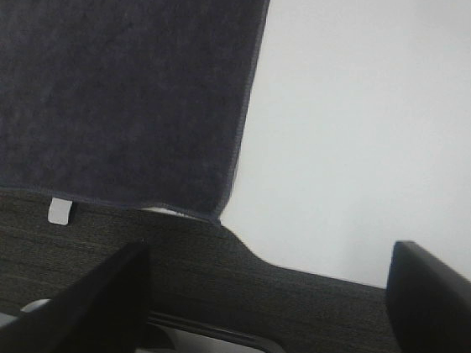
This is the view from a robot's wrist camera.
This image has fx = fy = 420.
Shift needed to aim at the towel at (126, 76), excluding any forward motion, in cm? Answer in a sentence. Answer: Slide 12.6 cm left and 0.7 cm up.
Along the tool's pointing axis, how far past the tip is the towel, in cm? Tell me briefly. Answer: Roughly 29.4 cm.
